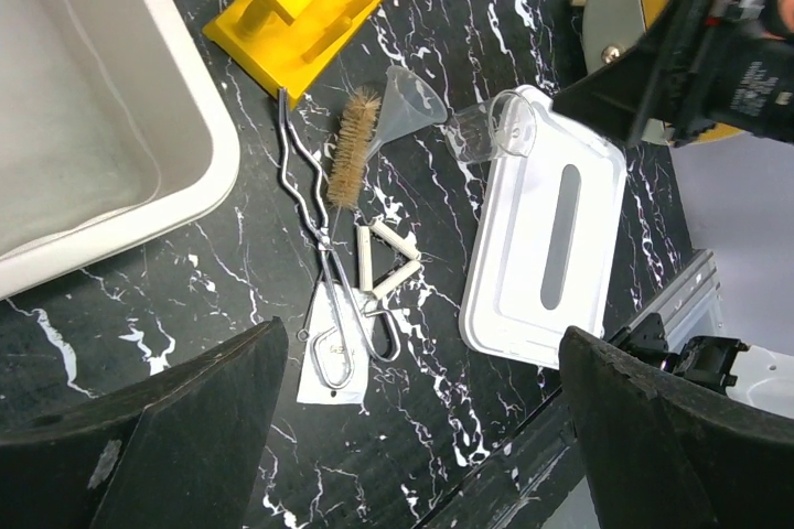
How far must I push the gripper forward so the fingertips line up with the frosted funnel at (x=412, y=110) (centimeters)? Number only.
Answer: 29.9
